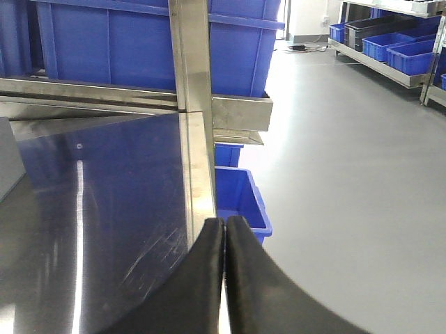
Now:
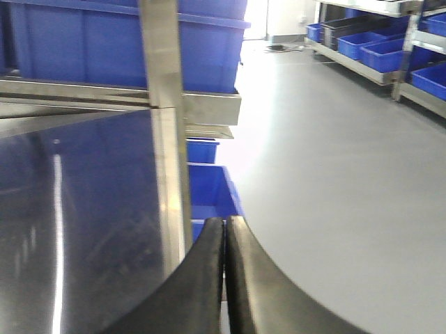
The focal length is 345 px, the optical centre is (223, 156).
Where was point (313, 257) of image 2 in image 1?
[338, 267]
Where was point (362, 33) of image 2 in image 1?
[387, 33]
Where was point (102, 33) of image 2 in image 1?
[129, 33]
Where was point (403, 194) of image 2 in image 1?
[433, 203]
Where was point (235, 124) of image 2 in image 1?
[266, 130]
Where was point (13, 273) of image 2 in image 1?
[38, 292]
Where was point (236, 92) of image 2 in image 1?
[267, 96]
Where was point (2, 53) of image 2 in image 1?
[29, 53]
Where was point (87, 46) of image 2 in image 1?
[114, 47]
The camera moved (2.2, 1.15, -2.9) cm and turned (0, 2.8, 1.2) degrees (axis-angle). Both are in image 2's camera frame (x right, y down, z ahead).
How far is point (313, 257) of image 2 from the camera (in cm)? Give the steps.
Same point in image 1: (338, 267)
Lens distortion: small
Corrected for the turn = (338, 267) rotated by (0, -2.8, -1.2) degrees = (322, 263)
Shift in x = 322 - 313 = 9 px, too small to triangulate
Estimated depth ≈ 135.5 cm
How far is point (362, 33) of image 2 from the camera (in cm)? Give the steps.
Same point in image 1: (387, 33)
Lens distortion: small
Corrected for the turn = (387, 33) rotated by (0, -2.8, -1.2) degrees = (364, 32)
Shift in x = 364 - 362 = 2 px, too small to triangulate
Estimated depth ≈ 369.6 cm
